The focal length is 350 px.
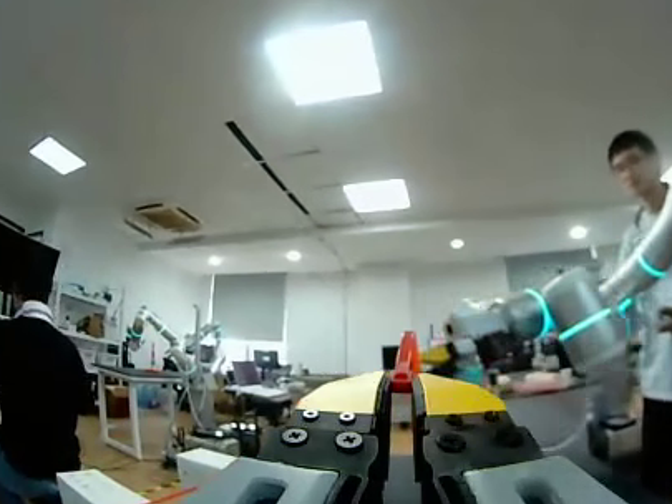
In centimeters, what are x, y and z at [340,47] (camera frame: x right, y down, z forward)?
(-1.7, -111.6, 170.2)

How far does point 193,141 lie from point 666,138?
14.229ft

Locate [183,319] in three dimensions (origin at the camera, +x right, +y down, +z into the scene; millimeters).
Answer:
(-2676, 1173, 5627)

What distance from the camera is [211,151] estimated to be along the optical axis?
2.810 metres

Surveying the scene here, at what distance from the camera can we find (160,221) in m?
4.170

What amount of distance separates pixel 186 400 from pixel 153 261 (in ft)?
7.334

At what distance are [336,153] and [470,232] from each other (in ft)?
7.419

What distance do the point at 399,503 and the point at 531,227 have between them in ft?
14.431

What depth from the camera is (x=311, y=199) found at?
3695mm

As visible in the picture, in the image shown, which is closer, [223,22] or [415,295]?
[223,22]

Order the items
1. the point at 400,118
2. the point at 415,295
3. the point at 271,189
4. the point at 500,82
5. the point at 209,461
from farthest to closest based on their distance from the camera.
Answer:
the point at 415,295 > the point at 271,189 > the point at 400,118 > the point at 500,82 > the point at 209,461

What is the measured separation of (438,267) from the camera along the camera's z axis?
5.034 meters

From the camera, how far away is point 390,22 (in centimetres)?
158.0

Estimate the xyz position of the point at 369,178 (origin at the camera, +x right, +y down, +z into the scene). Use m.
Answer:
(0.302, -0.688, 3.224)

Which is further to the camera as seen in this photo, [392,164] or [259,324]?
[259,324]

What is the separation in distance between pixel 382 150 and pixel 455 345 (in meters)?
2.508

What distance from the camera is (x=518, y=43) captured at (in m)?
1.588

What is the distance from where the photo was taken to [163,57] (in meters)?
1.773

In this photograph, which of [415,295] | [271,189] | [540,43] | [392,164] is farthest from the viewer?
[415,295]

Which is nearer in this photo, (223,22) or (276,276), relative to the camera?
(223,22)

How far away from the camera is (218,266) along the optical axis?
5572 mm

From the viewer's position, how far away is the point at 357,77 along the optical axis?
6.306 feet

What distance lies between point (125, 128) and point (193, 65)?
103.2cm
